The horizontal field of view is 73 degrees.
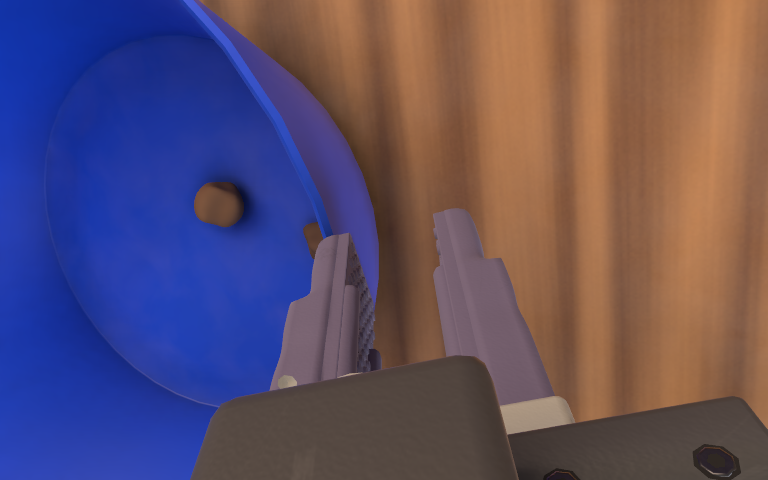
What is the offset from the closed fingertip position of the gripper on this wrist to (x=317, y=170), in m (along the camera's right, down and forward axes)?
(-0.028, -0.030, 0.015)

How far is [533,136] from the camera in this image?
0.27m

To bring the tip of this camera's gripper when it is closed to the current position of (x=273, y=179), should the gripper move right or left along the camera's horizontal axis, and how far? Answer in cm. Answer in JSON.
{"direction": "left", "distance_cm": 7.3}

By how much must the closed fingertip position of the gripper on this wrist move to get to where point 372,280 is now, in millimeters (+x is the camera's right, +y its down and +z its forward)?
(-11, 13, 84)

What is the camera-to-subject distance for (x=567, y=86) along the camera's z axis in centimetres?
25.3

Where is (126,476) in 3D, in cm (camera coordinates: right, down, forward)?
(-16.6, 15.2, 33.2)

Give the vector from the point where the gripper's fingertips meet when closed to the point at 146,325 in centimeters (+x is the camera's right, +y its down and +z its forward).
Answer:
(-18.1, 5.7, 22.4)

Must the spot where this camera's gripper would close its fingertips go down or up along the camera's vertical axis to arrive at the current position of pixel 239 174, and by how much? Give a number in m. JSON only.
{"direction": "up", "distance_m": 0.047}

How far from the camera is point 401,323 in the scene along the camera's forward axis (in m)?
0.32

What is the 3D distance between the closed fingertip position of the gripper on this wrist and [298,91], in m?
0.11

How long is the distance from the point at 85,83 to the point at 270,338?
206 millimetres

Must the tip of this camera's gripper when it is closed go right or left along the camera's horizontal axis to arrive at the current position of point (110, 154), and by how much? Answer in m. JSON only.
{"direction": "left", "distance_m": 0.190}

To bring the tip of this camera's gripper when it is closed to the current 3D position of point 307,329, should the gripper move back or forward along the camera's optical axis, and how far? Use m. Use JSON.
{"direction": "back", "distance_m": 0.042}

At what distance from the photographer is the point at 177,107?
0.32 metres

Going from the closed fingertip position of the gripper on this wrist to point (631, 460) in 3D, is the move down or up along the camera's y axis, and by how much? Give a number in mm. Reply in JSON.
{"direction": "down", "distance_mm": 21}

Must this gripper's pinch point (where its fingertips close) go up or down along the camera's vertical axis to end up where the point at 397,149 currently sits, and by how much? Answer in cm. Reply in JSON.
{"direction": "up", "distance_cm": 5.7}

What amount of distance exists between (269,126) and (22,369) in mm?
243

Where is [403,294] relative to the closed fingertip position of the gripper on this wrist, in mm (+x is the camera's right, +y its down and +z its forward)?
(6, 27, 155)

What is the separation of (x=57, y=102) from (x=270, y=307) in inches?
7.71

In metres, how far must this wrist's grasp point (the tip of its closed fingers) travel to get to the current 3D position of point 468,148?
0.14
